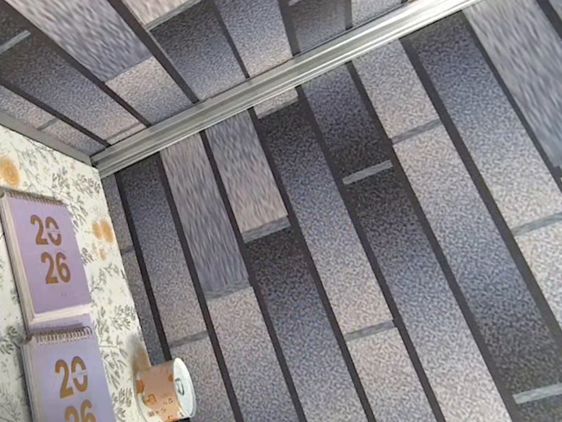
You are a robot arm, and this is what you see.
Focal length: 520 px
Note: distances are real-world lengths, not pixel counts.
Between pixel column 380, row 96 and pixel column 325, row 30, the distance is 13.1 centimetres.
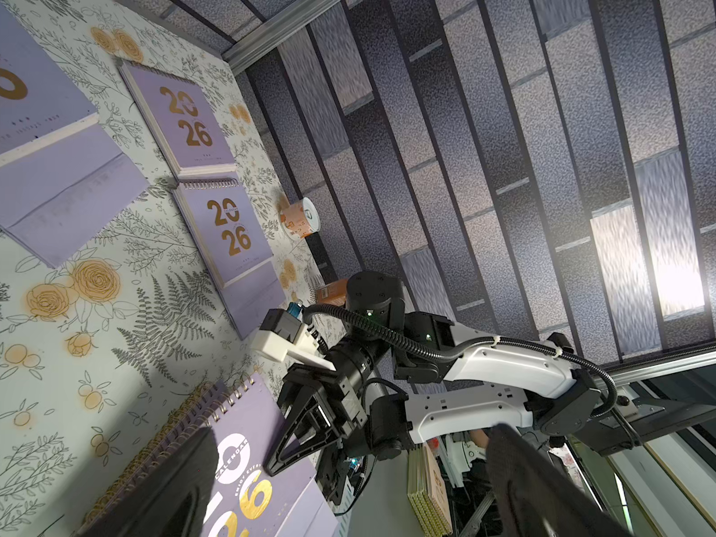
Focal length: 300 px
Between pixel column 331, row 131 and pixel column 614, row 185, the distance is 63.8 centimetres.
